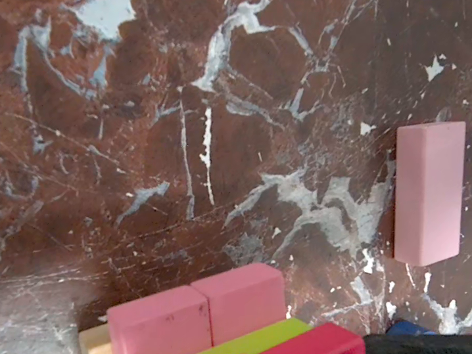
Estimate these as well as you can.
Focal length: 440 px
### Give your best guess for how wide the pink bar @ (433, 143) is.
3.2 cm

### What's the overall length of the pink bar @ (433, 143)?
6.0 cm

### Work out which of the pink bar @ (433, 143) and the lime-green bar @ (253, 343) is closer to the camera.
the lime-green bar

